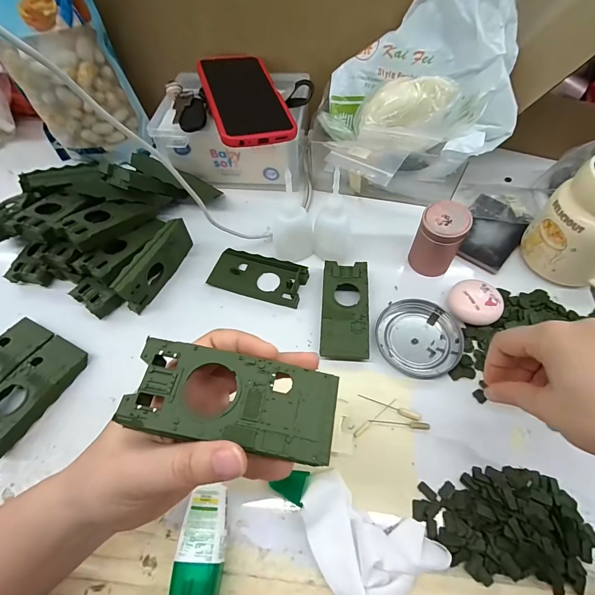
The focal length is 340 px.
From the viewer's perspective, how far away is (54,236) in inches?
14.39

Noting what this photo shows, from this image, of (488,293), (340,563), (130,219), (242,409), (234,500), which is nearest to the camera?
(242,409)

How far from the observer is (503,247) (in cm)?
38.0

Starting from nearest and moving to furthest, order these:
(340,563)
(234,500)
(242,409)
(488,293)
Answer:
1. (242,409)
2. (340,563)
3. (234,500)
4. (488,293)

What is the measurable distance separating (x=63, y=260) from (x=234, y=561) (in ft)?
1.068

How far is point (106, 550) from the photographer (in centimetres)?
25.6

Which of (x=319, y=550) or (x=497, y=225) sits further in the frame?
(x=497, y=225)

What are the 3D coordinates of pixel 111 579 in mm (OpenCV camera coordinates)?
(-135, 204, 247)

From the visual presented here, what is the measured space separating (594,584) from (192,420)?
288 millimetres

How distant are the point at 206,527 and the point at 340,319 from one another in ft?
0.649

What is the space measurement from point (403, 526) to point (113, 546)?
8.56 inches

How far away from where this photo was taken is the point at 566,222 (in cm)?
30.9

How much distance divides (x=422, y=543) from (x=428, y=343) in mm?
161

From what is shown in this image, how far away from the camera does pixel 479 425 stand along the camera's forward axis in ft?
0.962

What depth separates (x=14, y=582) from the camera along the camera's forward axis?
193 mm

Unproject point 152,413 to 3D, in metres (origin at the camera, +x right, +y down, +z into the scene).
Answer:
(-0.070, 0.056, 0.166)

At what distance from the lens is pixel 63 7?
360mm

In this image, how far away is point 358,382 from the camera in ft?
1.027

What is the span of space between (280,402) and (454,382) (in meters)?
0.204

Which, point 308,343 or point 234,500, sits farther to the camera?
point 308,343

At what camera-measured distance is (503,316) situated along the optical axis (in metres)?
0.333

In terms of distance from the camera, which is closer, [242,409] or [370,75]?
[242,409]

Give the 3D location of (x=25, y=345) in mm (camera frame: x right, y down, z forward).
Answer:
(-266, 47, 335)
